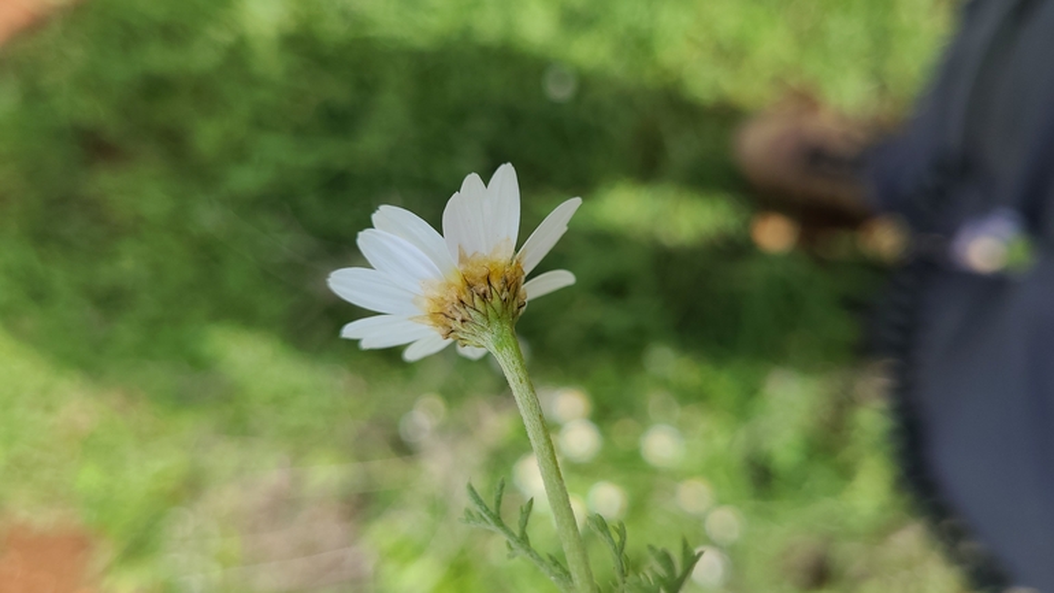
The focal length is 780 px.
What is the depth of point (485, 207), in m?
0.07
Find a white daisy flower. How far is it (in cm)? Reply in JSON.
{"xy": [449, 270], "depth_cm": 7.5}
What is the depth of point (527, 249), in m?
0.07
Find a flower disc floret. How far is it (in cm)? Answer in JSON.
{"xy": [477, 300], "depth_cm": 7.3}
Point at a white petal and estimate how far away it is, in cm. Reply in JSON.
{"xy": [503, 210], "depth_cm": 7.1}
